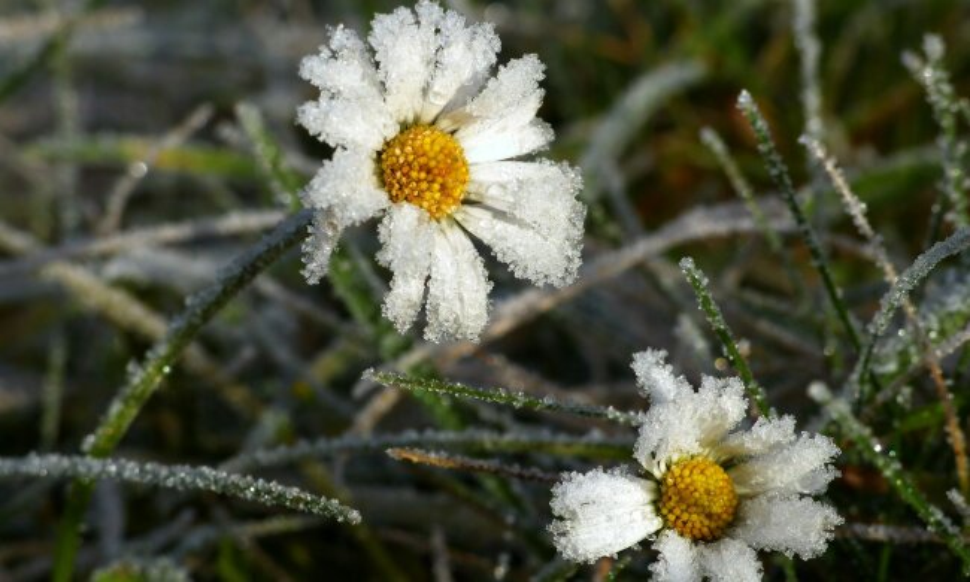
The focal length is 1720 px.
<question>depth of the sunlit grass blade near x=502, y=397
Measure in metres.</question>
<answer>0.140</answer>
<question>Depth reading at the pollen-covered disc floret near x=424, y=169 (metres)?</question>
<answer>0.135</answer>
